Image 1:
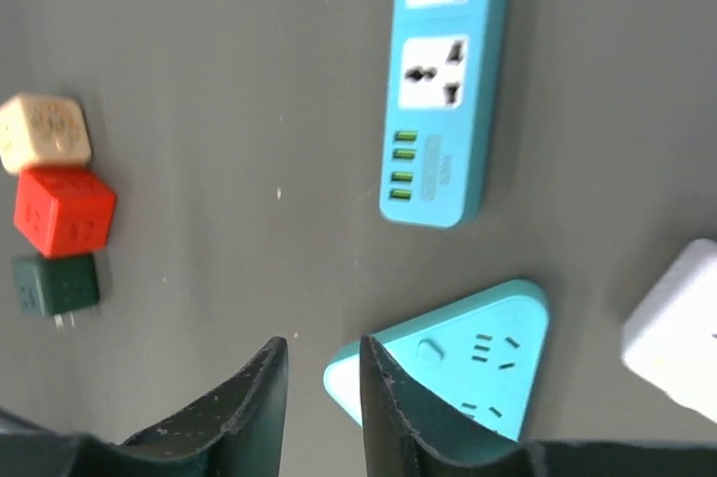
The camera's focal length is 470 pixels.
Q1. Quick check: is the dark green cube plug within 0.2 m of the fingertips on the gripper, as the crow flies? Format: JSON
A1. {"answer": false}

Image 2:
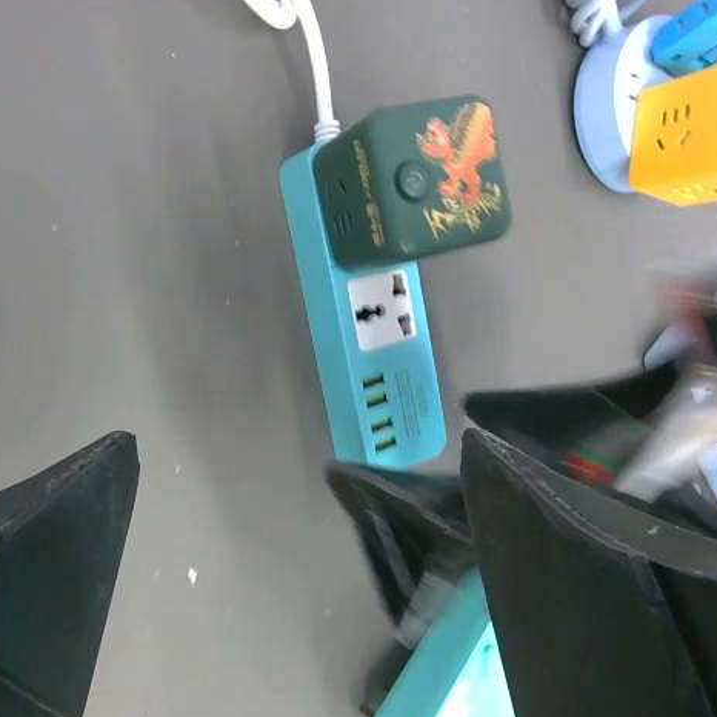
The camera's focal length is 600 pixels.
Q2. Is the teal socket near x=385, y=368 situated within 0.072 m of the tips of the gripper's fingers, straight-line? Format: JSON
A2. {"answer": false}

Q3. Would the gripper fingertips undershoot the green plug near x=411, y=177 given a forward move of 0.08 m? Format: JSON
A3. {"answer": true}

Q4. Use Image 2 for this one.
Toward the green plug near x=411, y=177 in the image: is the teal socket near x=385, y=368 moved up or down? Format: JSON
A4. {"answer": "up"}

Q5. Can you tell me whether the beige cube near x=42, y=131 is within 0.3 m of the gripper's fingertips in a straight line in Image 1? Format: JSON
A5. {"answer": false}

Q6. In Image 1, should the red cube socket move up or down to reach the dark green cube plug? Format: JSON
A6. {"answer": "down"}

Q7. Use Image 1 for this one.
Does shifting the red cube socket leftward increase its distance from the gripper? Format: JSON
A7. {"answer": true}

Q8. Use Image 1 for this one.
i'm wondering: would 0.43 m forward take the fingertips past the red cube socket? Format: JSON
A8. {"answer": true}

